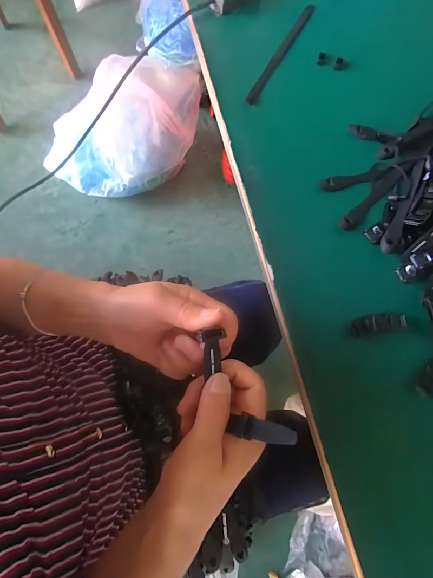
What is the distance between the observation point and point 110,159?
1.003 m

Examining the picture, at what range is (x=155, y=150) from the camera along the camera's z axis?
101.9 centimetres

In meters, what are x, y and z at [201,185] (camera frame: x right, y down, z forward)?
(-0.065, -0.390, 1.221)

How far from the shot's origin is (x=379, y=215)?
1.271ft

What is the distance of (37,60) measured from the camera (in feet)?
4.465

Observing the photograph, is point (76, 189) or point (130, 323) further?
point (76, 189)

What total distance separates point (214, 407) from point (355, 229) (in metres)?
0.269

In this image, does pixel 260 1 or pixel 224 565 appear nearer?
pixel 224 565

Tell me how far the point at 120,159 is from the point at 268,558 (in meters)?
1.250

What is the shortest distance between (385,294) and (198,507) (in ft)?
0.961

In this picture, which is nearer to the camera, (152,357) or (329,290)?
(152,357)

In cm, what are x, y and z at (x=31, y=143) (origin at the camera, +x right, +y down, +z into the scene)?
(-71.5, -55.9, 120.2)

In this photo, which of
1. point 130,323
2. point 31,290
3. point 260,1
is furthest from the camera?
point 260,1

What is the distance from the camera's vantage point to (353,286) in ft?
1.269

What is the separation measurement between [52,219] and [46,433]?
3.378 feet

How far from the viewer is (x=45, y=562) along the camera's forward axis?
22.4cm

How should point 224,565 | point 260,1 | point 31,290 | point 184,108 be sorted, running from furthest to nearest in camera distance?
point 184,108 > point 260,1 > point 224,565 > point 31,290

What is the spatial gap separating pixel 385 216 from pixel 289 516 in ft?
3.381

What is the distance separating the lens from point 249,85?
1.430 ft

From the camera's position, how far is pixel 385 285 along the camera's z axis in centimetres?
37.9

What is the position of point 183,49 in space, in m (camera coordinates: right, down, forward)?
(-0.113, -0.785, 1.054)

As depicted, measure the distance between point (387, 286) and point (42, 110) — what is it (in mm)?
1506

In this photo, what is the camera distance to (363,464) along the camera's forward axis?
363 millimetres
